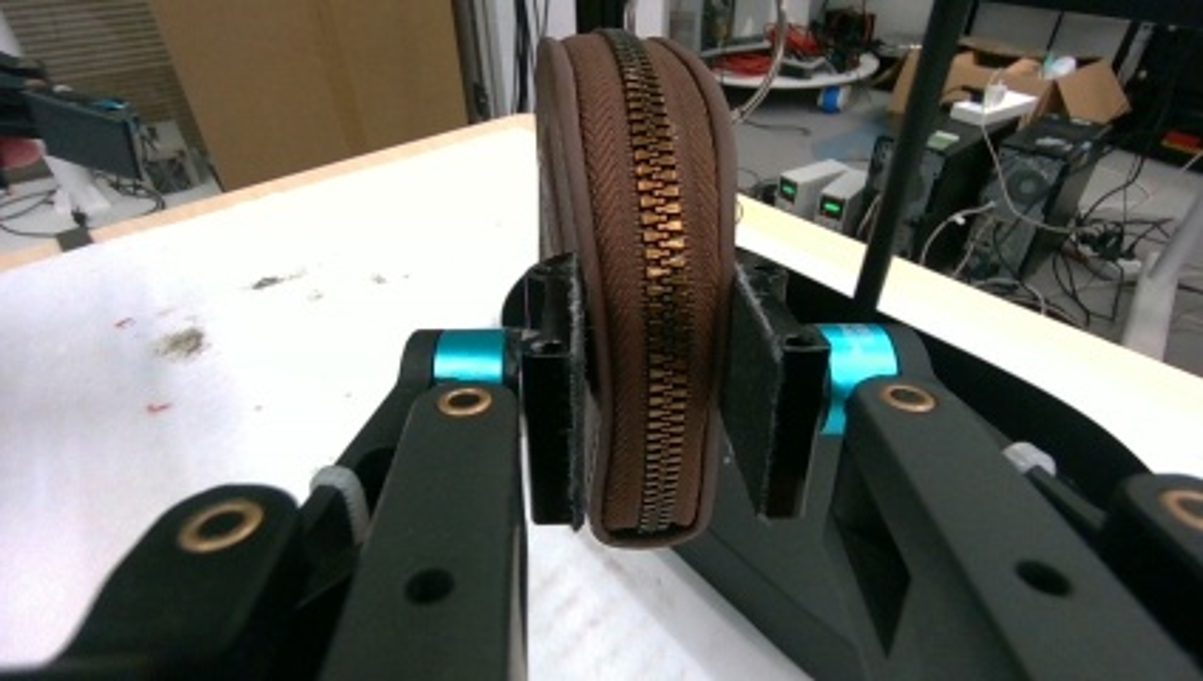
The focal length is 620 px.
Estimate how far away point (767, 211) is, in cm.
47.9
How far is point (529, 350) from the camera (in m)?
0.084
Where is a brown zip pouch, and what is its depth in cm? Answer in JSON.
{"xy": [636, 148], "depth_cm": 10.0}
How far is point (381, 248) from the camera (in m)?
0.426
